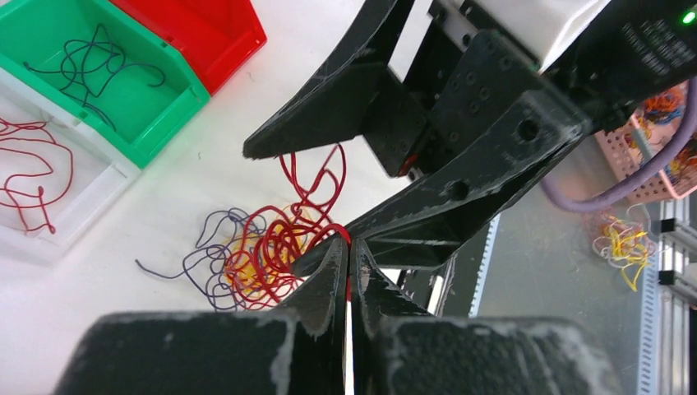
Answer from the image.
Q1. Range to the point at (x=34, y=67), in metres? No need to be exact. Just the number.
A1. 0.39

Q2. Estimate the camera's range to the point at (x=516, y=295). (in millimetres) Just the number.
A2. 554

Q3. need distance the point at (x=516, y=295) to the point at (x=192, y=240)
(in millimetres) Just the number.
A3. 476

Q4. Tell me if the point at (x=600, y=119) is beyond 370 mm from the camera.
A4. no

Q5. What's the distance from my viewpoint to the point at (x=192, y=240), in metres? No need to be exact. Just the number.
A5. 0.42

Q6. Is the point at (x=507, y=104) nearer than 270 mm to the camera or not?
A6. yes

